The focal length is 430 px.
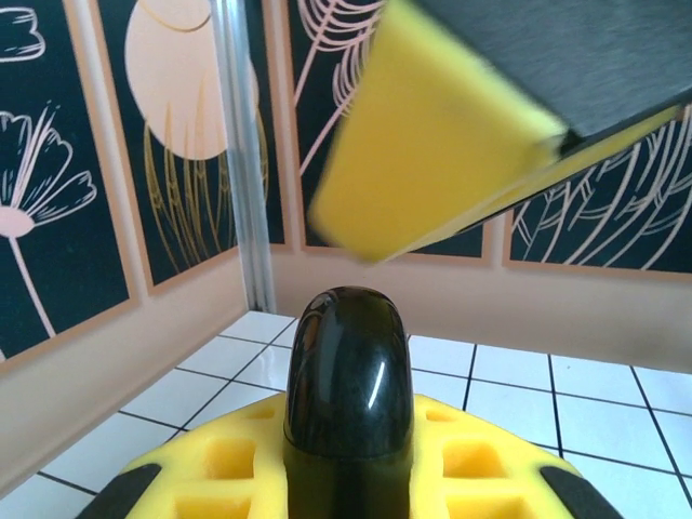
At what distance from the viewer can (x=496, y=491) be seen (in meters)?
0.059

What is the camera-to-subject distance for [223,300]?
29.93 inches

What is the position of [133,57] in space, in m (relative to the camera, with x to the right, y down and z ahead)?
(-0.271, -0.263, 0.545)

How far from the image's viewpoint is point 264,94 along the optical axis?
0.718 metres

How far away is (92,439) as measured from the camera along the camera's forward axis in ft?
1.562

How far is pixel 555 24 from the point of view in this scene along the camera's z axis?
60 millimetres

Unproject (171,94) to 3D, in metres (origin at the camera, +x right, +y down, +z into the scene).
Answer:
(-0.248, -0.240, 0.610)

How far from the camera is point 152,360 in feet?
2.013

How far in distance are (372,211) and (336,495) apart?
0.145ft

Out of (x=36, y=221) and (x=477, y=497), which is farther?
(x=36, y=221)

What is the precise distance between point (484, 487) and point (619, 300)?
0.671 m

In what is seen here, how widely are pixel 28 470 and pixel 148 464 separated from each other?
520 mm

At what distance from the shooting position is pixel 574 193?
0.595m

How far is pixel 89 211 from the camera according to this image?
1.662 feet

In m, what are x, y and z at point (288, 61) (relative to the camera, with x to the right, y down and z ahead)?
(-0.090, -0.323, 0.684)

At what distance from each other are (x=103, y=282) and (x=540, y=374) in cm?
57.2

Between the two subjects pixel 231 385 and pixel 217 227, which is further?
pixel 217 227

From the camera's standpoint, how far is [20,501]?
15.84 inches

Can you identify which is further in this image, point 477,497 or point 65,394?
point 65,394

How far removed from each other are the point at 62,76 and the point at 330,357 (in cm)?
54.4

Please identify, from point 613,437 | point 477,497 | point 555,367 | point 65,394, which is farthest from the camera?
point 555,367

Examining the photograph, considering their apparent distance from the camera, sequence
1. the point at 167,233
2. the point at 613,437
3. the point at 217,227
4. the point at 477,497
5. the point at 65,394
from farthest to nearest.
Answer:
the point at 217,227, the point at 167,233, the point at 65,394, the point at 613,437, the point at 477,497

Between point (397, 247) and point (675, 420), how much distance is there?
1.835ft
